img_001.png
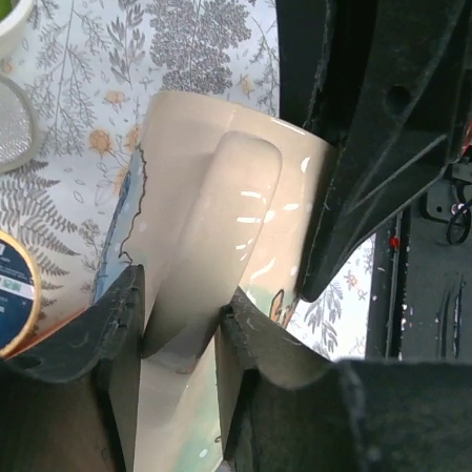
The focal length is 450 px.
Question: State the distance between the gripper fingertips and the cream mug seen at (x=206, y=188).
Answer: 37 mm

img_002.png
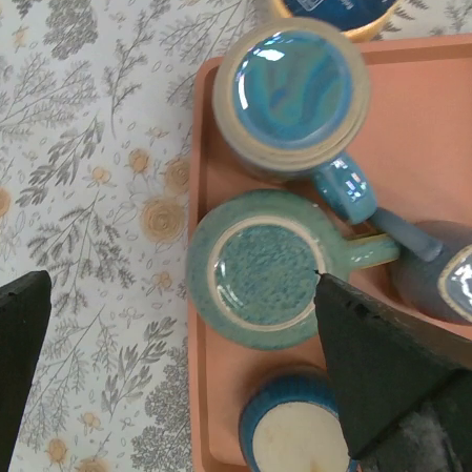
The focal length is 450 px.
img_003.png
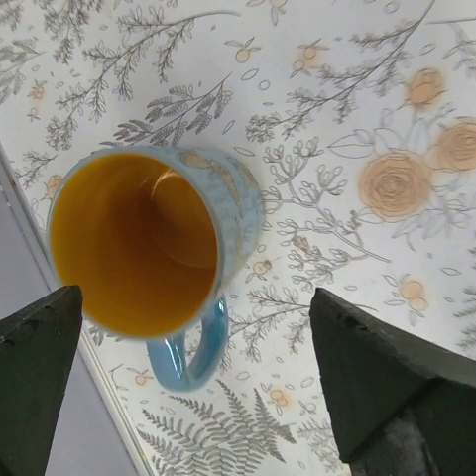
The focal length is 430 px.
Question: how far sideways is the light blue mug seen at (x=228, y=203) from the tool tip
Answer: 15 mm right

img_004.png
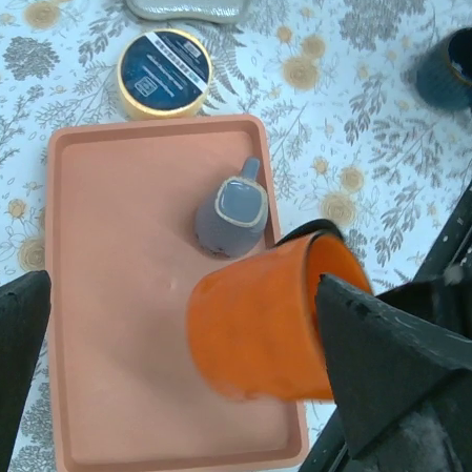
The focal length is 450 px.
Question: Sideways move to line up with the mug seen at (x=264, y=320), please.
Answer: 42 mm right

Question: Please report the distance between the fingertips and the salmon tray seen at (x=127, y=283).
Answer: 308 mm

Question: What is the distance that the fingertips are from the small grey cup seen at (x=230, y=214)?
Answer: 233 mm

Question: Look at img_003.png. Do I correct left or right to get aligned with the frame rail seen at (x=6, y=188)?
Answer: Left

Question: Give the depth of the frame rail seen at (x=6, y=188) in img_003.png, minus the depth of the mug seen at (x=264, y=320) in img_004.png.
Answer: 121 mm

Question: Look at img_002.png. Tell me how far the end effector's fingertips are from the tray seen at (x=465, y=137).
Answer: 288 mm

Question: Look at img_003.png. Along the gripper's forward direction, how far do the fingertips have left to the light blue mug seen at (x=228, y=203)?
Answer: 57 mm

